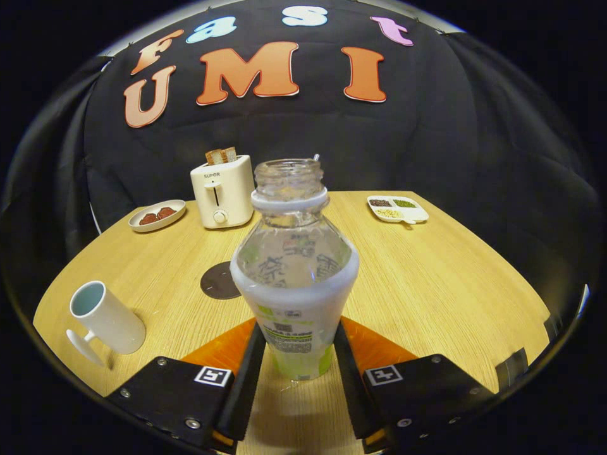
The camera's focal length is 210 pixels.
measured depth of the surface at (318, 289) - 75 mm
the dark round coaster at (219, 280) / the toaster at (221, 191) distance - 222 mm
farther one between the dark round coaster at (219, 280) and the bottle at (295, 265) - the dark round coaster
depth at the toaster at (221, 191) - 406 mm
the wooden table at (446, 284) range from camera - 247 mm
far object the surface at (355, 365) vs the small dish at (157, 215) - the small dish at (157, 215)
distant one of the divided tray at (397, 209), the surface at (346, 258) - the divided tray at (397, 209)
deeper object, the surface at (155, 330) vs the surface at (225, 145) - the surface at (225, 145)
